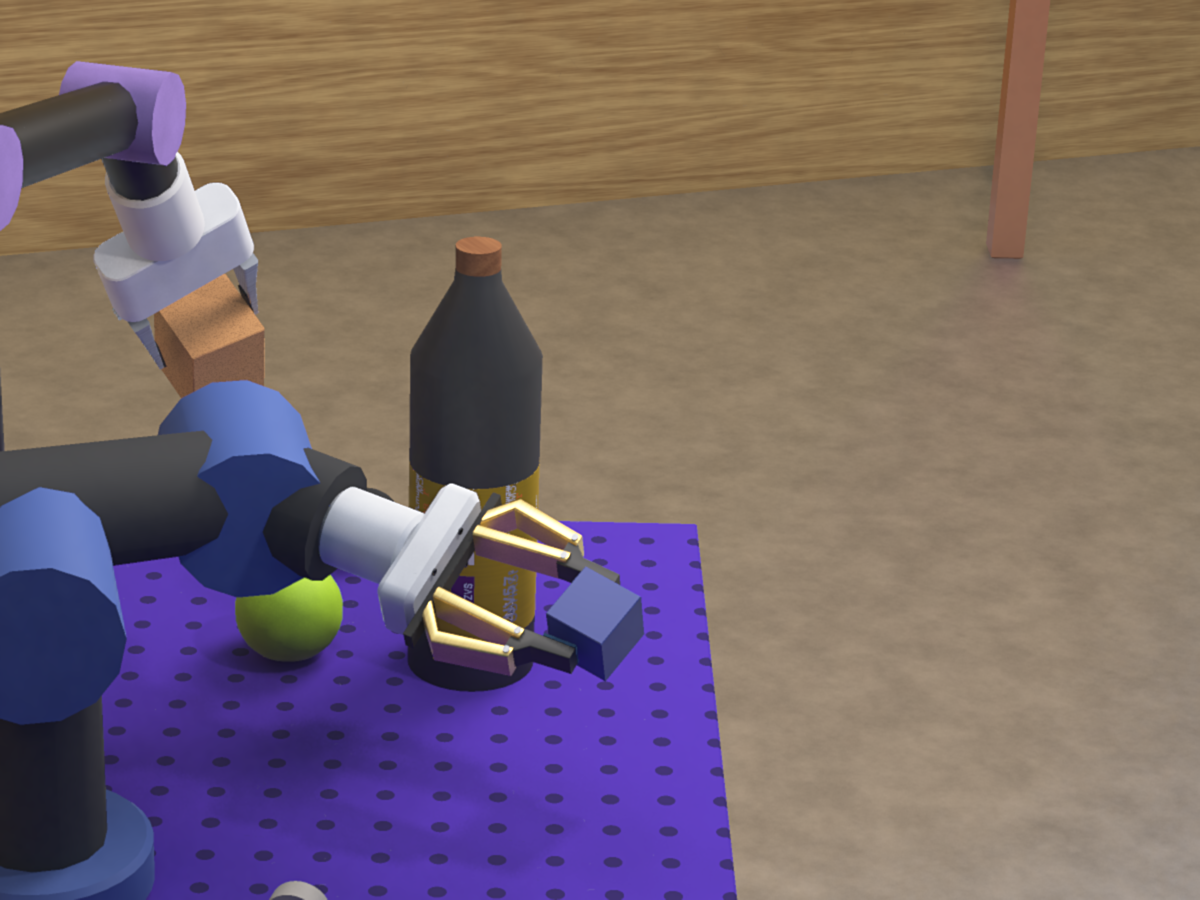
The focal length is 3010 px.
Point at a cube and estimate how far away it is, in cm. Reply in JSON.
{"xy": [597, 622], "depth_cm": 181.6}
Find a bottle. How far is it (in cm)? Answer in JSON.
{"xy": [476, 439], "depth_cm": 197.3}
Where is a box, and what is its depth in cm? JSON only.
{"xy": [210, 338], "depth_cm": 232.1}
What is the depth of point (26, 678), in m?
1.70
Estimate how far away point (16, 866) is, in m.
1.78
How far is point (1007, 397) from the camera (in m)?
4.34
